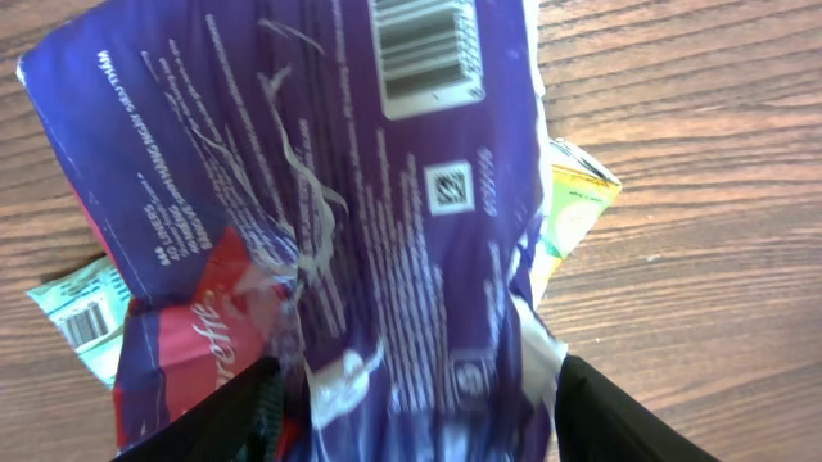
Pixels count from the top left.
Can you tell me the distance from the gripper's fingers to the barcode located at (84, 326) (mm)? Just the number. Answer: 141
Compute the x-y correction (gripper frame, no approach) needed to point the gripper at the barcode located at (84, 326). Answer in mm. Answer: left: 126 and down: 30
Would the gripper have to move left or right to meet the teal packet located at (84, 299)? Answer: left
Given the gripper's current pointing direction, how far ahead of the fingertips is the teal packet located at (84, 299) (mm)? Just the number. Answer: 61
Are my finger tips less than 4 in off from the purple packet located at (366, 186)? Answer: yes
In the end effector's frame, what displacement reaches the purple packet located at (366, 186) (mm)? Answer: left: 9, up: 40 and forward: 18
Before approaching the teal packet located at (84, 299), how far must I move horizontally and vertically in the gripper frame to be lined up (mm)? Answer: left: 127 and down: 22
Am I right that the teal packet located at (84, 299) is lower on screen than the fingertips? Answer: no
